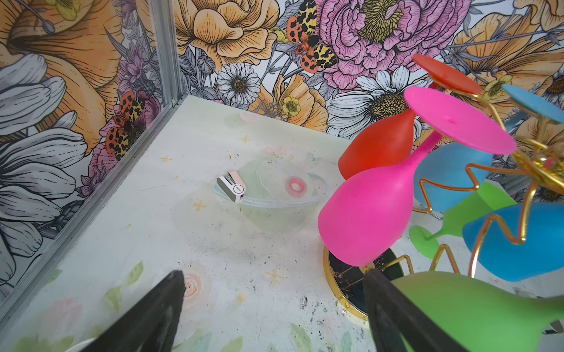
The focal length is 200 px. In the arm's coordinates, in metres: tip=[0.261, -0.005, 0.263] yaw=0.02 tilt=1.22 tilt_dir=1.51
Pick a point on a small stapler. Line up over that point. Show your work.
Small stapler: pixel (230, 182)
Where the gripper would land: (231, 338)
Offset right in the picture ≈ -0.038 m
Offset up in the picture ≈ 0.232 m
Picture right, in the arm's axes = (cos(yaw), sin(yaw)) = (cos(0.02), sin(0.02)) = (1.000, 0.020)
Picture up, in the arm's axes = (-sin(yaw), cos(yaw)) = (-0.020, 1.000)
Move = offset right × picture right + offset up × picture up = -0.038 × (1.000, 0.020) + 0.232 × (-0.020, 1.000) = (-0.043, 0.231) m
Goal = tip + move = (0.261, -0.005) + (-0.043, 0.231) = (0.218, 0.226) m
Length of the move = √((-0.043)² + 0.231²) = 0.235 m
Lined up before the move (within 0.02 m)? 0.235 ≥ 0.02, so no
